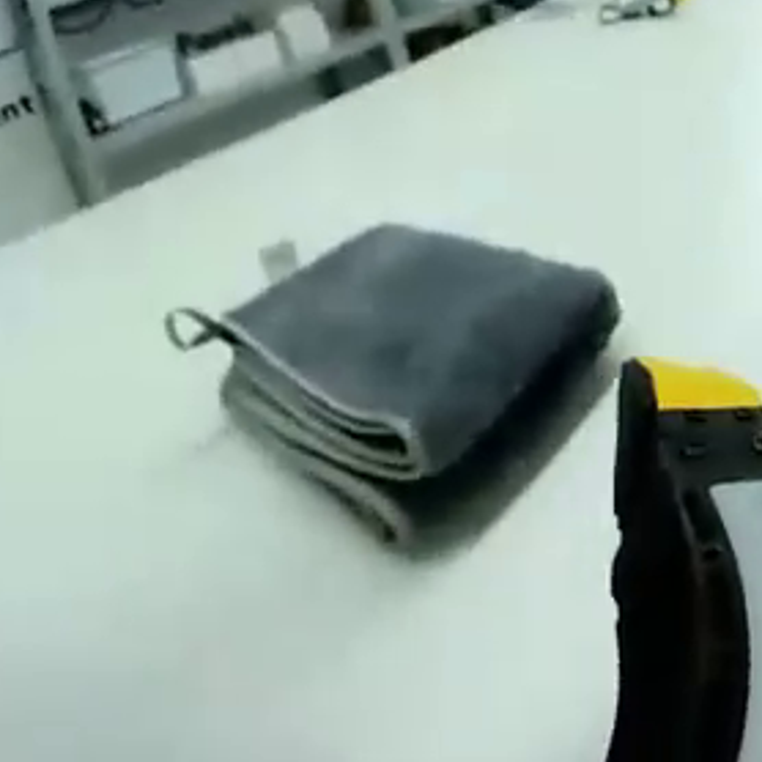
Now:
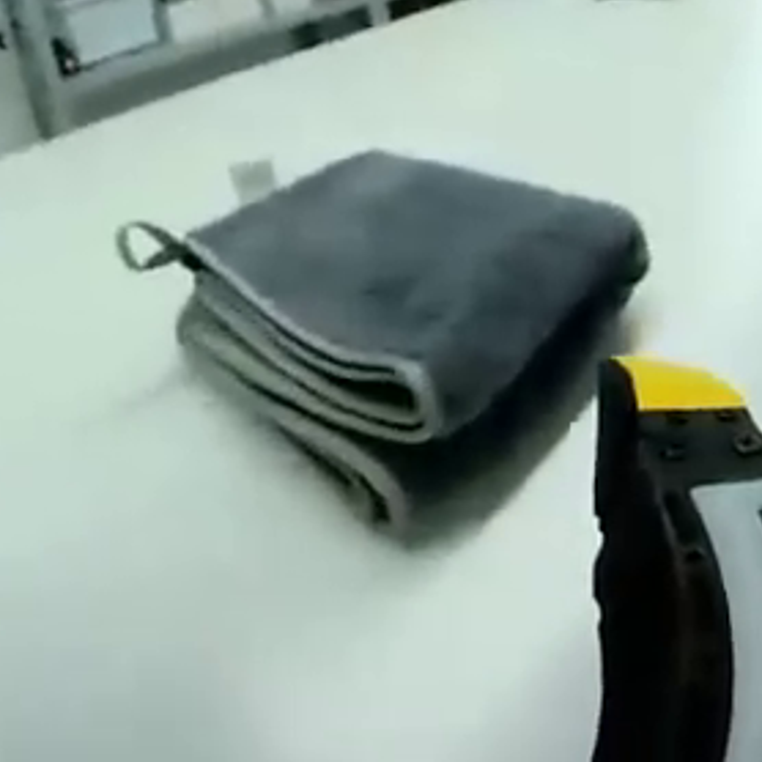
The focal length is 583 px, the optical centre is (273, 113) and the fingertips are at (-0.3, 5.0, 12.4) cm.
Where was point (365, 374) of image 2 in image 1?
[367, 428]
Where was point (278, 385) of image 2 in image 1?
[304, 437]
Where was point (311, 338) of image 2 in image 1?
[327, 399]
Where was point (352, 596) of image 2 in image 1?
[366, 603]
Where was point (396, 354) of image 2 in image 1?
[391, 413]
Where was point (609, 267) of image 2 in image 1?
[579, 323]
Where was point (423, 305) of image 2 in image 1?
[421, 366]
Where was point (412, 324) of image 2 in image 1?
[413, 382]
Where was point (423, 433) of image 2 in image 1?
[415, 473]
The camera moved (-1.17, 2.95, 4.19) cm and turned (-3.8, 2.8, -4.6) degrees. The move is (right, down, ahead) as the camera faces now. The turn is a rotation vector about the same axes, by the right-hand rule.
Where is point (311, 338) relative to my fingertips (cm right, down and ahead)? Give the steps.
In image 1: (327, 399)
Lens distortion: large, but it has little effect on this depth
Without the rotation = (327, 399) rotated by (3.8, -2.8, 4.6) degrees = (276, 354)
Disparity in x = 276 - 311 = -35 px
Pixels from centre = 276 - 273 = 3 px
Depth = (focal length × move right - pixels from centre × move ahead) / disparity = (583 × (-1.17) - 3 × 4.19) / (-35) = (-682.11 - 12.57) / (-35) = -694.68 / (-35) = 19.8 cm
Right of the camera ≈ 1.4 cm
Down from the camera ≈ 8.1 cm
From the fingertips = (right, down, depth) - fingertips = (1.4, 8.1, 19.8) - (-0.3, 5.0, 12.4) = (1.7, 3.1, 7.4) cm
Between the fingers? no
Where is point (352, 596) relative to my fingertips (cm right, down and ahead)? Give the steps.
In image 1: (366, 603)
Lens distortion: large, but it has little effect on this depth
Without the rotation = (366, 603) rotated by (3.8, -2.8, 4.6) degrees = (297, 543)
Disparity in x = 297 - 352 = -55 px
Pixels from centre = 297 - 273 = 24 px
Depth = (focal length × move right - pixels from centre × move ahead) / disparity = (583 × (-1.17) - 24 × 4.19) / (-55) = (-682.11 - 100.56) / (-55) = -782.67 / (-55) = 14.2 cm
Right of the camera ≈ 2.6 cm
Down from the camera ≈ 15.9 cm
From the fingertips = (right, down, depth) - fingertips = (2.6, 15.9, 14.2) - (-0.3, 5.0, 12.4) = (2.9, 10.9, 1.8) cm
Between the fingers? no
